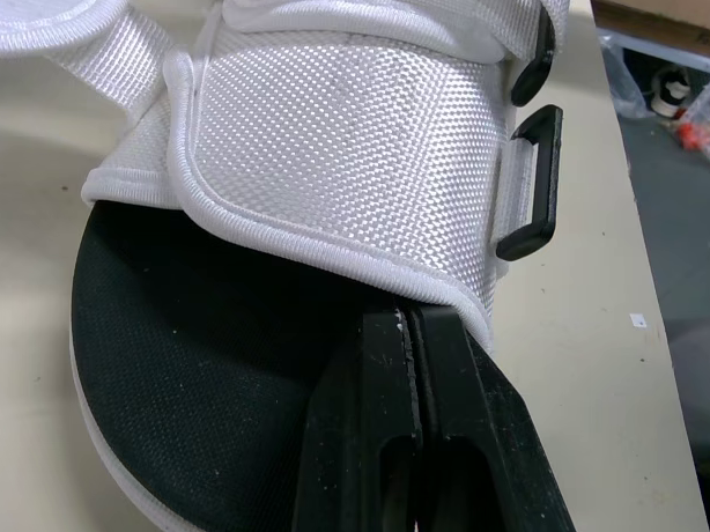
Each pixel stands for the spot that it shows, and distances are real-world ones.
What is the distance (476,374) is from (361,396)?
0.66 inches

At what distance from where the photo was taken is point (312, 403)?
0.069 metres

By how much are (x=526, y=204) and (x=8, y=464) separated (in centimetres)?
11.9

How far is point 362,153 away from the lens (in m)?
0.087

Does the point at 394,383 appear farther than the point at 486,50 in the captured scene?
No

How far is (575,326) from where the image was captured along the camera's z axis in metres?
0.136

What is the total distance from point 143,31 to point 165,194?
0.047m

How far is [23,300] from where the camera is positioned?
11.6 cm

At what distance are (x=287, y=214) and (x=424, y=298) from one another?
1.11 inches

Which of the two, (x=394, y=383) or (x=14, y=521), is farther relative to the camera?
(x=14, y=521)

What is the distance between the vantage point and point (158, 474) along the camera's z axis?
78 millimetres

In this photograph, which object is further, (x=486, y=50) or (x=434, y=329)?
(x=486, y=50)

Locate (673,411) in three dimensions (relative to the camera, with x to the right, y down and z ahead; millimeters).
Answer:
(88, 40, 125)

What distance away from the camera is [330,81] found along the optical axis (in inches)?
3.69

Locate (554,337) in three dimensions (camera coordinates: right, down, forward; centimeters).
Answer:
(5.8, 2.1, 13.2)

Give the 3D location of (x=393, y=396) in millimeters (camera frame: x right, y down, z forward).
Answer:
(5, 17, 61)

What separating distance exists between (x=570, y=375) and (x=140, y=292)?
0.113 metres

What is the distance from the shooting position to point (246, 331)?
9.6cm

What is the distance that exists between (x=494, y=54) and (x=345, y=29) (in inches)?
1.35

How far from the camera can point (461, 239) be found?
8.7 centimetres

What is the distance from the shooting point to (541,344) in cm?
13.0
